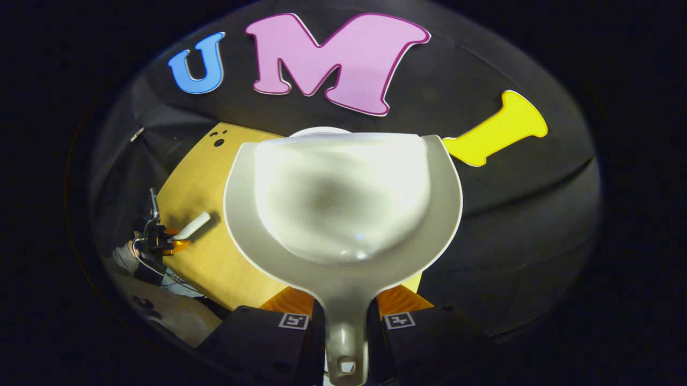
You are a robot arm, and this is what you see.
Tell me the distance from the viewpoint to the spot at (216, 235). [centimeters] 43.2 centimeters or so.
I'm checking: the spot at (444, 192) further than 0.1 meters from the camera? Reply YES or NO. YES.
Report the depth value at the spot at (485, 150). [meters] 0.300 meters.
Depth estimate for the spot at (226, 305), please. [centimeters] The spot at (226, 305) sits about 32.8 centimeters away.
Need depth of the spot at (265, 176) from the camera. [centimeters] It's 16.7 centimeters away.
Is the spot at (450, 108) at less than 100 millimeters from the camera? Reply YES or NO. NO.
